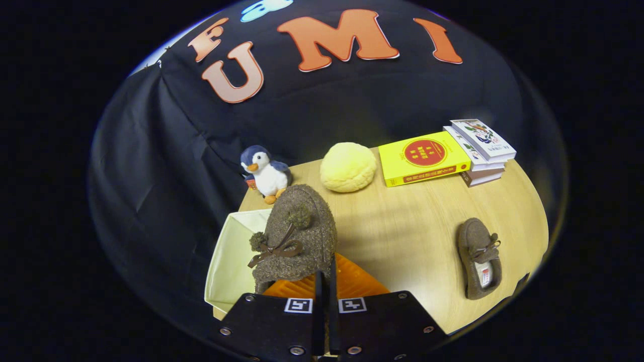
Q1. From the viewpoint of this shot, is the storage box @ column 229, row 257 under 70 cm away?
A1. Yes.

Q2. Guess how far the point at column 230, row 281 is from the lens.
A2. Approximately 26.6 cm.

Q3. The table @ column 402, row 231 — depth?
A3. 36.1 cm or so.

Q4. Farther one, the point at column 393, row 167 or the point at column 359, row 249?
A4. Farther: the point at column 393, row 167

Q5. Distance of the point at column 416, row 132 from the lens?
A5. Maybe 59.1 cm.

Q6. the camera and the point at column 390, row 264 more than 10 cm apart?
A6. Yes.

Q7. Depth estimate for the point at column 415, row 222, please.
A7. It's about 36.1 cm away.

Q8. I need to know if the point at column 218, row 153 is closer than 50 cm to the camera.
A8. No.

